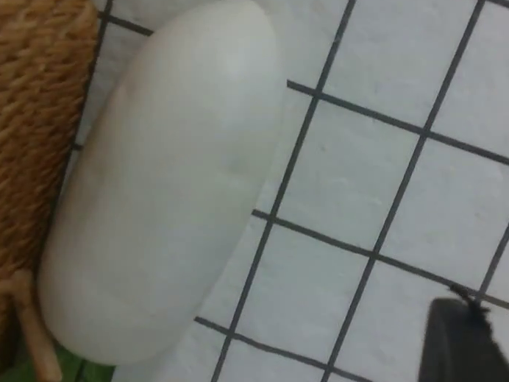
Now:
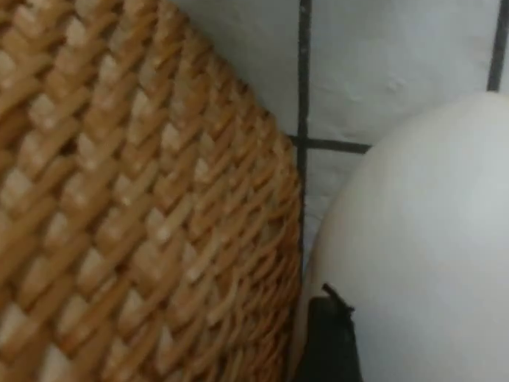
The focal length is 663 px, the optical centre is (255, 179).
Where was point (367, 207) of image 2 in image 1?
[134, 50]
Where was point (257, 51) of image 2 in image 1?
out of view
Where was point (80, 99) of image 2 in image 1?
out of view
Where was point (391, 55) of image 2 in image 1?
out of view
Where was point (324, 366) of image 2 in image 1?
on the gripper
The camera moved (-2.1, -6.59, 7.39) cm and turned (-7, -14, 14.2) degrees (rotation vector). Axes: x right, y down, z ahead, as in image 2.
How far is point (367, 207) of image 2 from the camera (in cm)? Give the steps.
Match in image 1: (134, 50)
Lens distortion: small
Without the rotation = (134, 50) rotated by (7, 14, -14.2) degrees = (257, -18)
Disparity in y = -18 - 207 = -225 px
Pixels from centre = -18 - 179 = -197 px
Depth = (focal length * move down - pixels from centre * move ahead) / disparity = (663 * (-6.59) - (-197) * 7.39) / (-225) = (-4369.17 - (-1455.83)) / (-225) = -2913.34 / (-225) = 12.9 cm
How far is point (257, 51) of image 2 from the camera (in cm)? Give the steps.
Match in image 1: out of view, so can't triangulate
Depth by eye ≈ 14.2 cm
